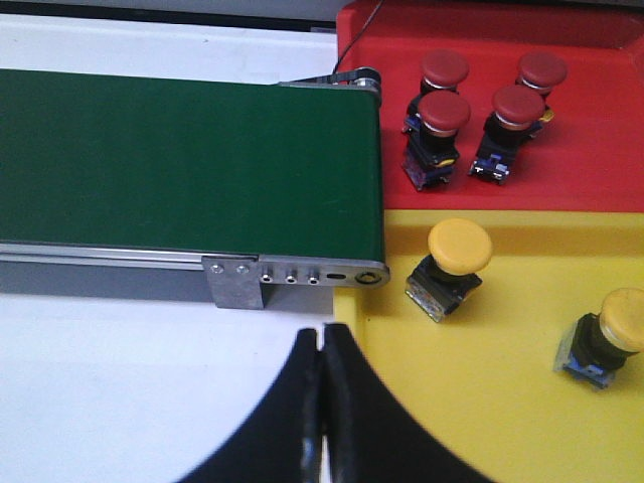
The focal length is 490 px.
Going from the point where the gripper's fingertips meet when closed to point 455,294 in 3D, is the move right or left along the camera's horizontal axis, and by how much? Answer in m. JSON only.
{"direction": "right", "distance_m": 0.085}

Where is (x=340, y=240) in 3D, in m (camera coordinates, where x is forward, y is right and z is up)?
(0.302, 0.013, -0.007)

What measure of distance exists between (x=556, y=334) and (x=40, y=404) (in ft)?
1.12

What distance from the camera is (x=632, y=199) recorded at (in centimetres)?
41.3

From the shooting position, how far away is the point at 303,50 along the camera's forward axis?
51.1cm

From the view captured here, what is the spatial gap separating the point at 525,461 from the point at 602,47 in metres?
0.44

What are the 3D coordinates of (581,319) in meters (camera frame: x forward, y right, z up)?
(0.323, 0.170, -0.058)

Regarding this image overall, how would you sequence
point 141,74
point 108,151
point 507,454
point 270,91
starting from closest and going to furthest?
point 507,454, point 108,151, point 270,91, point 141,74

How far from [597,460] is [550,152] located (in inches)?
9.95

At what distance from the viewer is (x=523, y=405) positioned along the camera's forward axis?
318 mm

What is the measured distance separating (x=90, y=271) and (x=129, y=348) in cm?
7.0

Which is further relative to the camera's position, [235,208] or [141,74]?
[141,74]

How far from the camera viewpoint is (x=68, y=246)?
0.29 meters

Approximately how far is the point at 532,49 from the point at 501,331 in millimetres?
327

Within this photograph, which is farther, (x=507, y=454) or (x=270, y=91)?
(x=270, y=91)

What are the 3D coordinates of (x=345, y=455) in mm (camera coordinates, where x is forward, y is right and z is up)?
(67, 4, -30)

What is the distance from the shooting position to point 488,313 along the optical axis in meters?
0.35

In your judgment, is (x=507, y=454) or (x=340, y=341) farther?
(x=507, y=454)

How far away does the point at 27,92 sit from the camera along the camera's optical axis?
0.36 meters

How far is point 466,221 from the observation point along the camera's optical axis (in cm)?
30.4

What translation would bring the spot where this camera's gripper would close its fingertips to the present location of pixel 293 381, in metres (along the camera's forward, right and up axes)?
(-0.029, -0.007, 0.005)

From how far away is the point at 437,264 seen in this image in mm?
295

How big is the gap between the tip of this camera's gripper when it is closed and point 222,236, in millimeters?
196

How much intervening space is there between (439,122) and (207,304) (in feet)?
0.69

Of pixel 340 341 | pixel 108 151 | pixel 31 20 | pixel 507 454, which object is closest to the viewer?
pixel 340 341

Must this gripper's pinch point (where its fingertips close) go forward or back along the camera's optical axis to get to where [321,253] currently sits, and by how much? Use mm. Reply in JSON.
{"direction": "forward", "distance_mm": 181}

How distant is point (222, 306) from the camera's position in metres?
0.35
